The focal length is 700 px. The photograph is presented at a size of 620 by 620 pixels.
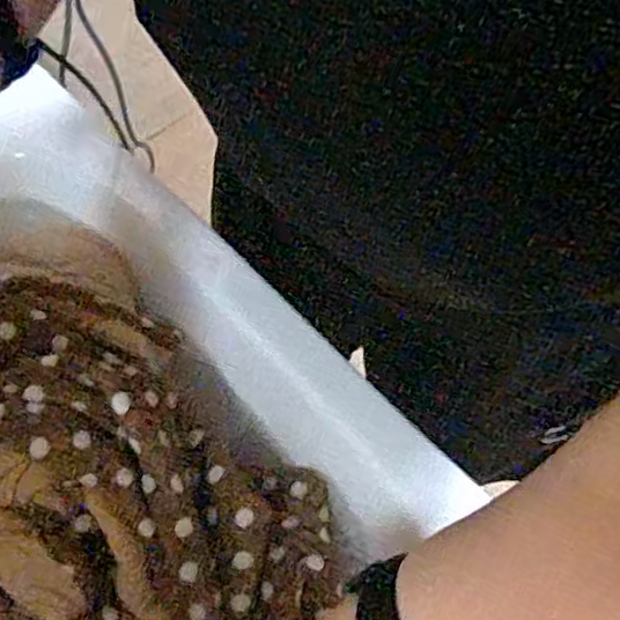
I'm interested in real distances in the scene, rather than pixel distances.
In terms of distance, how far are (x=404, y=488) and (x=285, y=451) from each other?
0.089m

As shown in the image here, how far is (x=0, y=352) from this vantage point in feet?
1.480

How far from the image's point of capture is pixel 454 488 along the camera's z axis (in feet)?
1.550

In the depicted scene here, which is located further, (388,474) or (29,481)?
(388,474)

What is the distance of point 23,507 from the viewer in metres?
0.416

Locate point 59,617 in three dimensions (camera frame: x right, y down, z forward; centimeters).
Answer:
(-15.8, 19.5, 40.5)

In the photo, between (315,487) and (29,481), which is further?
(315,487)

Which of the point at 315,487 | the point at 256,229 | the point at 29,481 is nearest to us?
the point at 29,481

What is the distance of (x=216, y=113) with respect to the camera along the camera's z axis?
0.496m

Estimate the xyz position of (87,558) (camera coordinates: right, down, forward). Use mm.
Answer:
(-141, 158, 414)

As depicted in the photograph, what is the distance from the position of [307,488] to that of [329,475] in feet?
0.087

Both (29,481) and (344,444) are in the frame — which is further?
(344,444)

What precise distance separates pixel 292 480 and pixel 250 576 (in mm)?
78

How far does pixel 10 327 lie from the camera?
0.457 meters

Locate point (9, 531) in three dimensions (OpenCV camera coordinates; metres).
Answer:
(-0.193, 0.143, 0.416)

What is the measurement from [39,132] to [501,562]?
1.558ft

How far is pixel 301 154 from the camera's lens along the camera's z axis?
518 millimetres

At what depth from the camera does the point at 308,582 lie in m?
0.437

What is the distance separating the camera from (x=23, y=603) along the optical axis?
0.410 metres

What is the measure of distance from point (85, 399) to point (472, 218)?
283mm

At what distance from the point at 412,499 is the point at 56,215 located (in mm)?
365

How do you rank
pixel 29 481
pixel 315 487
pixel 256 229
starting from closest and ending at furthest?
pixel 29 481 → pixel 315 487 → pixel 256 229

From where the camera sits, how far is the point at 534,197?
48.3 cm
